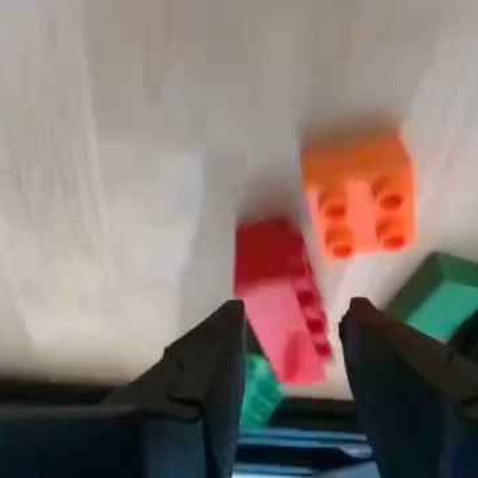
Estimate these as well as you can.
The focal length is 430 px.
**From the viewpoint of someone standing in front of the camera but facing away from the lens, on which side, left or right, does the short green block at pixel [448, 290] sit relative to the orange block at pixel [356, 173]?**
right

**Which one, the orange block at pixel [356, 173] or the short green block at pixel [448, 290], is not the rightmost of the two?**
the orange block

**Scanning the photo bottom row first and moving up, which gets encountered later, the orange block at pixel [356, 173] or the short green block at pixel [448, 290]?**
the orange block

